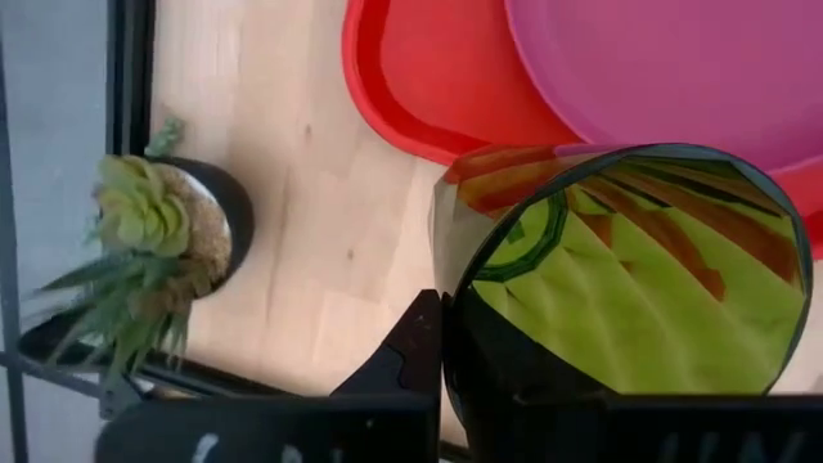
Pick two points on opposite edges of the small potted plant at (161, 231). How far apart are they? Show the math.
Real span: about 12.3 cm
Edges: (101, 357), (195, 161)
Span in the image = sqrt((195 - 101)^2 + (357 - 161)^2) = 217 px
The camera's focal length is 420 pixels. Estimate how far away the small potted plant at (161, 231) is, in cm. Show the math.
Distance = focal length * real span / span in the image = 420 * 12.3 / 217 = 23.8 cm
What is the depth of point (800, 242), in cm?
10.1
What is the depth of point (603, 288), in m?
0.137
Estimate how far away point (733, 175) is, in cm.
10.4
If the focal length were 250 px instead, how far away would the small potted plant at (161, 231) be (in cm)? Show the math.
Distance = focal length * real span / span in the image = 250 * 12.3 / 217 = 14.2 cm
